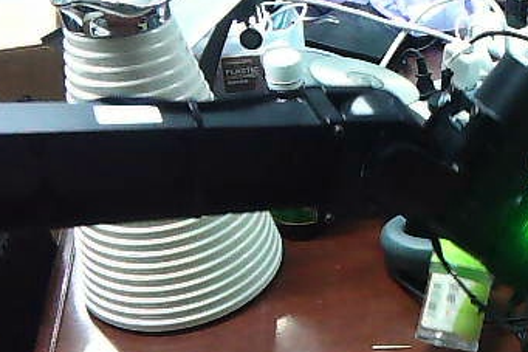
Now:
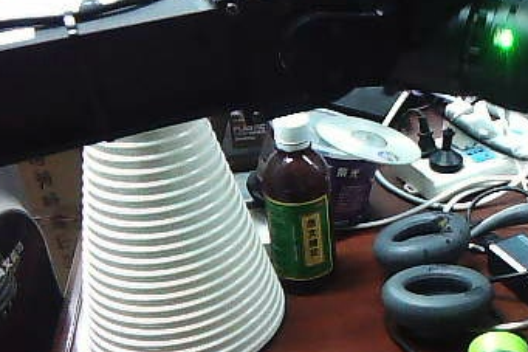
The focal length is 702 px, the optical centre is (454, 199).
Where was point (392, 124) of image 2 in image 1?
[390, 66]
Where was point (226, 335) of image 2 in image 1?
[223, 280]
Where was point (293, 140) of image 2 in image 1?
[285, 79]
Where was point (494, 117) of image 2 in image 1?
[494, 57]
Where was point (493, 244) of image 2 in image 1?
hidden
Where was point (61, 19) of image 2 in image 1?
moved
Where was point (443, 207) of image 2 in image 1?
hidden
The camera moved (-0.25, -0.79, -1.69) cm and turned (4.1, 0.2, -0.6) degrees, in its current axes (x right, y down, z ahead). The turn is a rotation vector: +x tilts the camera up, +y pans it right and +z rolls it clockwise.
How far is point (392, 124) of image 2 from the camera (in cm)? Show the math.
Same point in image 1: (390, 66)
Lens distortion: small
Corrected for the turn = (390, 66) rotated by (-4.1, -0.2, 0.6) degrees = (389, 117)
Disparity in y = 117 - 124 = -7 px, too small to triangulate
Estimated depth ~ 93.7 cm
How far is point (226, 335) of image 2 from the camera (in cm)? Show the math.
Same point in image 1: (223, 280)
Lens distortion: small
Corrected for the turn = (223, 280) rotated by (-4.1, -0.2, 0.6) degrees = (217, 329)
Disparity in x = 217 - 226 = -9 px, too small to triangulate
Estimated depth ~ 57.9 cm
